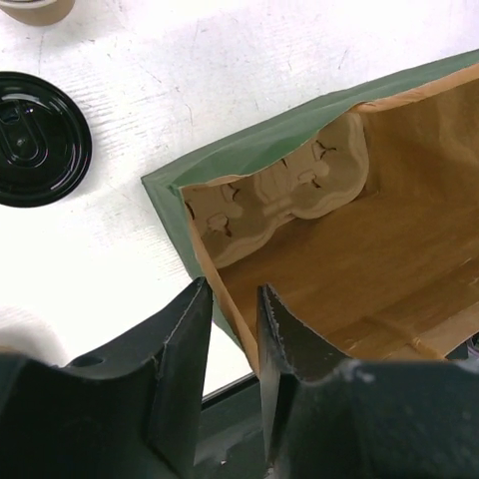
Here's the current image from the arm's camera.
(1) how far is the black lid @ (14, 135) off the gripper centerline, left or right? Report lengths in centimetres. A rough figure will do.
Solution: left 16 cm
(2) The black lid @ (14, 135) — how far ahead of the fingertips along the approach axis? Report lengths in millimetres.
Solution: approximately 148 mm
